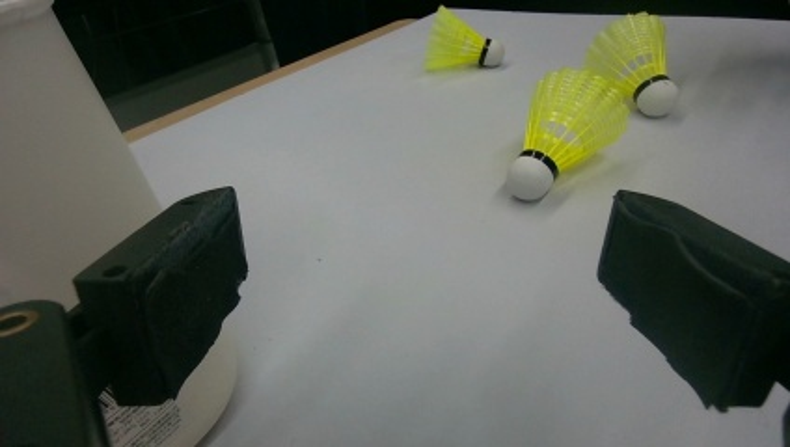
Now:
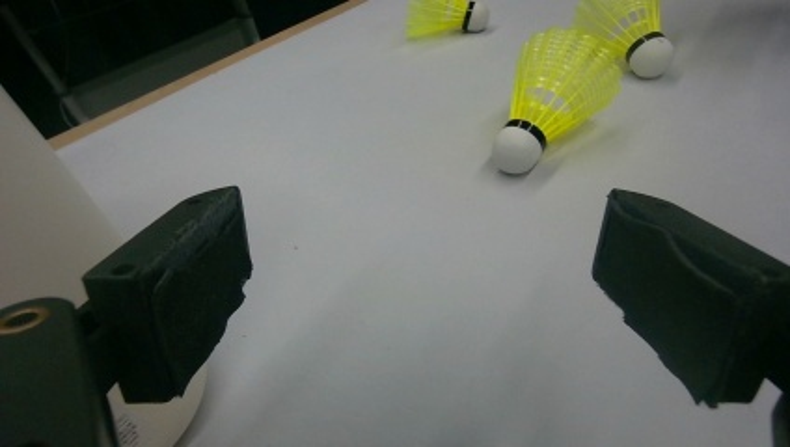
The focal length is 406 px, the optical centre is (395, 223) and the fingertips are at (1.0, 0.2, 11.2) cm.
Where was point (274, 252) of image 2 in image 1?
[298, 263]
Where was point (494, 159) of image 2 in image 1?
[508, 186]
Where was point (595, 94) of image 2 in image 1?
[604, 129]
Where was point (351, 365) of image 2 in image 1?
[366, 370]
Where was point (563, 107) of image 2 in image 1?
[574, 140]
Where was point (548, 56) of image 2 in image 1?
[561, 93]
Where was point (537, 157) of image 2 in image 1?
[549, 185]
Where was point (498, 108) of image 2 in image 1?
[512, 139]
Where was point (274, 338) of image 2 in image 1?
[298, 342]
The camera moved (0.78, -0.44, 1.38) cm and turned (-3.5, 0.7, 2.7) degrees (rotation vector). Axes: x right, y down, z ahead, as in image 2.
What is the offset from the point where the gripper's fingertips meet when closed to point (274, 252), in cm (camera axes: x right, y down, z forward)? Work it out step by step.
Same point in image 1: (298, 263)
Lens distortion: small
Without the rotation = (298, 263) rotated by (3.5, -0.7, -2.7) degrees = (295, 243)
Parallax in x = 295 - 274 = 21 px
Pixels from centre = 295 - 395 = -100 px
Depth = (focal length * move right - pixels from centre * move ahead) / parallax = (406 * 0.78 - (-100) * 1.38) / 21 = (316.68 - (-138)) / 21 = 454.68 / 21 = 21.7 cm
Right of the camera = (x - centre x) * depth / focal length = (274 - 395) * 21.7 / 406 = -6.5 cm
Down from the camera = (y - centre y) * depth / focal length = (252 - 223) * 21.7 / 406 = 1.5 cm
From the fingertips = (right, down, depth) - fingertips = (-6.5, 1.5, 21.7) - (1.0, 0.2, 11.2) = (-7.5, 1.3, 10.5) cm
Between the fingers? no
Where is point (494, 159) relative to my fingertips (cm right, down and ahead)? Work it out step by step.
Same point in image 1: (508, 186)
Lens distortion: small
Without the rotation = (508, 186) rotated by (3.5, -0.7, -2.7) degrees = (501, 156)
Parallax in x = 501 - 494 = 7 px, too small to triangulate
Depth ≈ 23.4 cm
Right of the camera = (x - centre x) * depth / focal length = (494 - 395) * 23.4 / 406 = 5.7 cm
Down from the camera = (y - centre y) * depth / focal length = (159 - 223) * 23.4 / 406 = -3.7 cm
From the fingertips = (right, down, depth) - fingertips = (5.7, -3.7, 23.4) - (1.0, 0.2, 11.2) = (4.7, -3.9, 12.2) cm
Between the fingers? no
